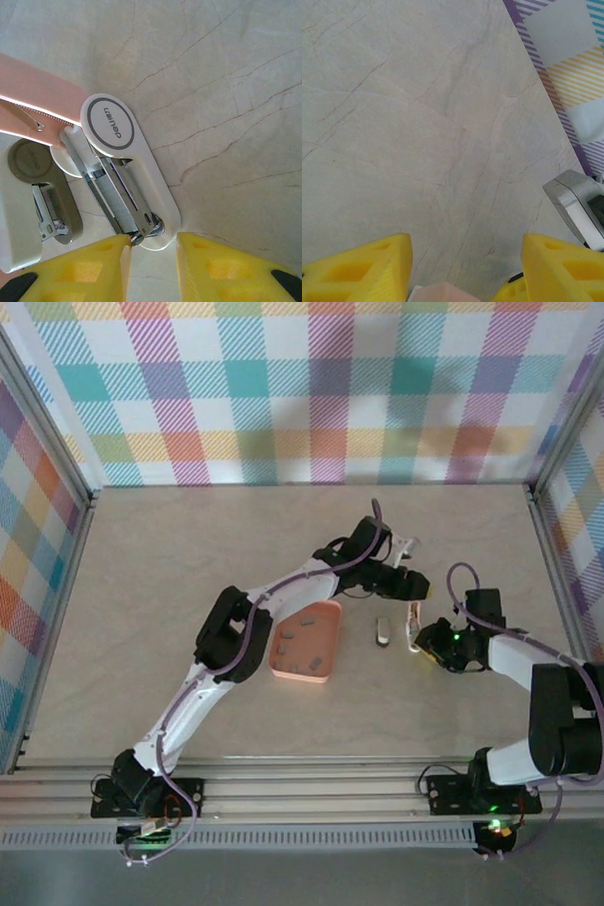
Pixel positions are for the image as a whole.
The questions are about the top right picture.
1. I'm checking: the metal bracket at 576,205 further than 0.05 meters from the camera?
yes
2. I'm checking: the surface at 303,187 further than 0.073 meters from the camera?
yes
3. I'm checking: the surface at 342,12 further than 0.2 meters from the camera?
no
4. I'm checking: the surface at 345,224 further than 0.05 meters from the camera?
yes
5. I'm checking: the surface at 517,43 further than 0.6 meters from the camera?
no
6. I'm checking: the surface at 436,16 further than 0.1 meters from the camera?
yes
